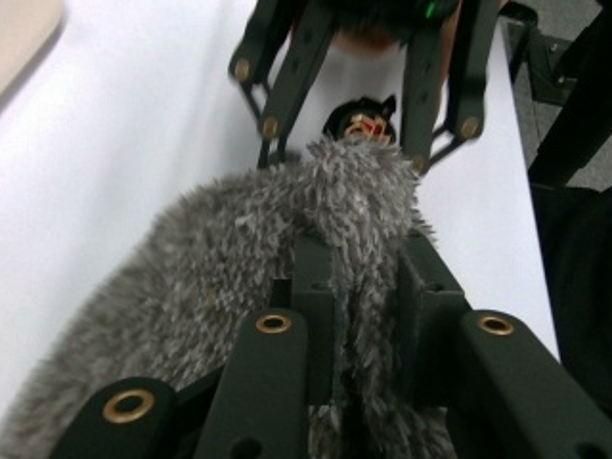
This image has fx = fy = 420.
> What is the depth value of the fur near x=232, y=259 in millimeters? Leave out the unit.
106
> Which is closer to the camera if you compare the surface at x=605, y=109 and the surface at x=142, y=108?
surface at x=142, y=108
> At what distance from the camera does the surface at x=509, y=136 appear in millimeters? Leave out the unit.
244
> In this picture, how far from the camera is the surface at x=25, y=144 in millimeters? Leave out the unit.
207
